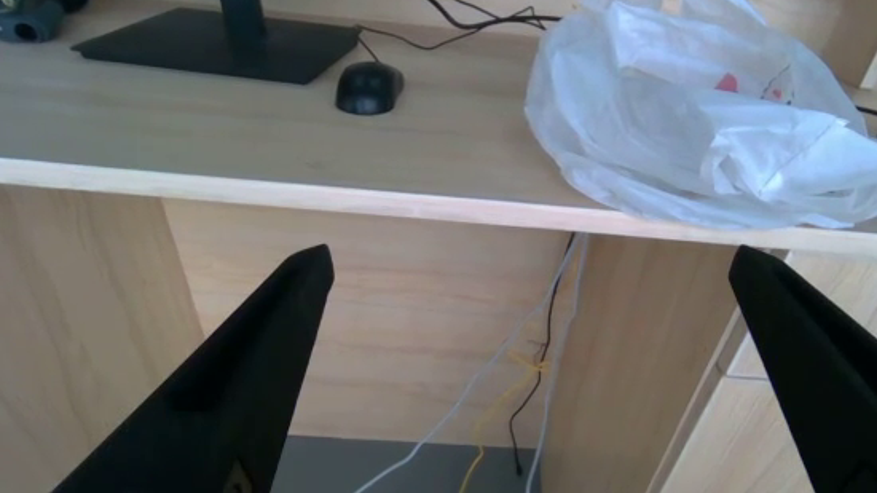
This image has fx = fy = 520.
Operator: Is the black mouse's width under 31 millimetres? True or false?
Robot: False.
Operator: In this image, which is closer: the bag or the black mouse? Tell me briefly.
Robot: The bag is nearer.
